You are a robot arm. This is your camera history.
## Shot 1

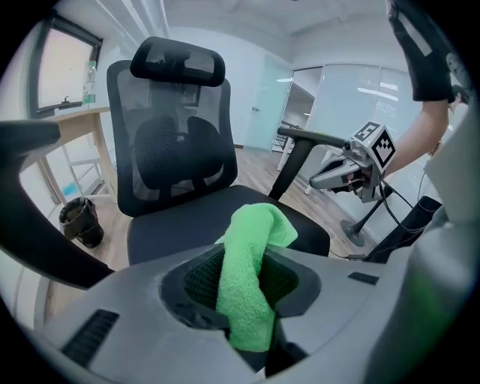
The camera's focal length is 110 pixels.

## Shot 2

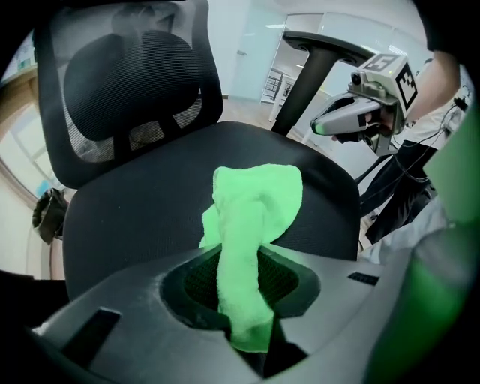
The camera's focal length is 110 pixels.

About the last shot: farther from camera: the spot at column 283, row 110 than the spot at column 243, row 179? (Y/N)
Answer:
Y
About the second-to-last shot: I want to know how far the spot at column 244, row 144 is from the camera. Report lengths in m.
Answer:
approximately 2.8 metres
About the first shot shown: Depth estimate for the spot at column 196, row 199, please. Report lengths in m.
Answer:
approximately 0.3 metres
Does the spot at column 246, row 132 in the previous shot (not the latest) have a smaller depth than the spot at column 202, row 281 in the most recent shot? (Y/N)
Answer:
N
